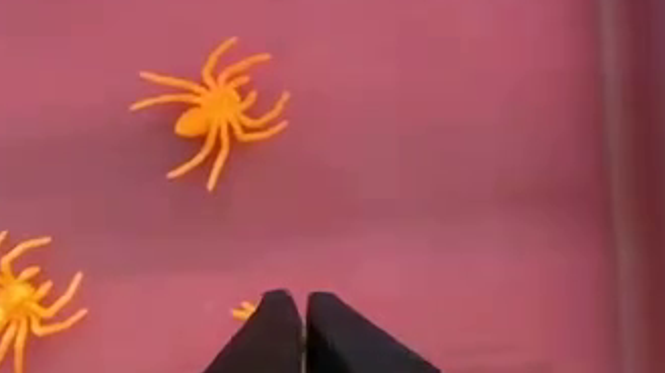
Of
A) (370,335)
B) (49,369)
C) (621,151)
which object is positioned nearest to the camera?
(370,335)

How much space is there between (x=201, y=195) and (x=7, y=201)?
1.76 inches

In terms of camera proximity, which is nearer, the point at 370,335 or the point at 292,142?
the point at 370,335

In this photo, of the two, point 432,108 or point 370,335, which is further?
point 432,108

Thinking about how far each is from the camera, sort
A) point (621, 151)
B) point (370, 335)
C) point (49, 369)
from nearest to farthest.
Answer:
point (370, 335) < point (49, 369) < point (621, 151)

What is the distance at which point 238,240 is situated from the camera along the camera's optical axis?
0.488 feet

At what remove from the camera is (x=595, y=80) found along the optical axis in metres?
0.16

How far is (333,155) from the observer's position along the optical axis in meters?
0.15

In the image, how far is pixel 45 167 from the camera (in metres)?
0.14

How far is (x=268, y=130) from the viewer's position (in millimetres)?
151

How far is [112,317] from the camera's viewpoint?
0.14m

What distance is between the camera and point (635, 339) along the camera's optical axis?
0.521 ft

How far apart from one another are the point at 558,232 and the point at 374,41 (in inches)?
2.41

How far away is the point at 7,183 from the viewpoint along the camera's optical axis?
142 millimetres

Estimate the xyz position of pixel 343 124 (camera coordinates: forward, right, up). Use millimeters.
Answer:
(154, 2, 14)

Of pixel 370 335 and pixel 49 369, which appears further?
pixel 49 369

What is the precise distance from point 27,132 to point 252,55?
0.179ft

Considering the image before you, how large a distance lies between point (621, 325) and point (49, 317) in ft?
0.43

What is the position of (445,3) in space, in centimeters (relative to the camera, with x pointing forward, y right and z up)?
(15.8, 2.5, 4.2)

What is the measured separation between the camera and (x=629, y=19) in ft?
0.52

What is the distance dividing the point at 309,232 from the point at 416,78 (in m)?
0.04

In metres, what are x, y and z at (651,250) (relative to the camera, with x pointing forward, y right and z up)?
(0.157, 0.071, -0.015)
